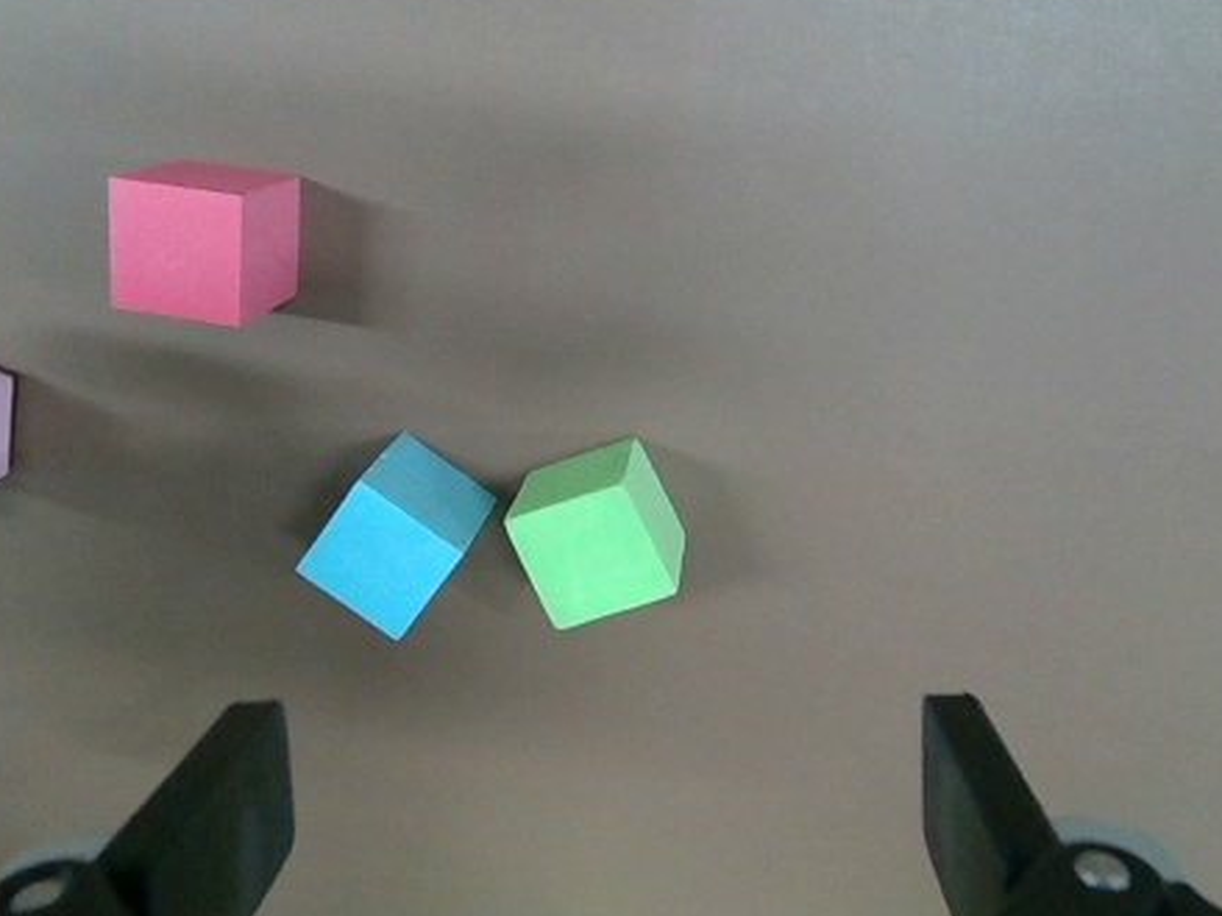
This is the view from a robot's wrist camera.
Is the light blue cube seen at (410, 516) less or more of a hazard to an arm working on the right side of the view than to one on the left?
less
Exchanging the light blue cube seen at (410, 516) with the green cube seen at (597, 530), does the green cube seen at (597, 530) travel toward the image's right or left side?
left
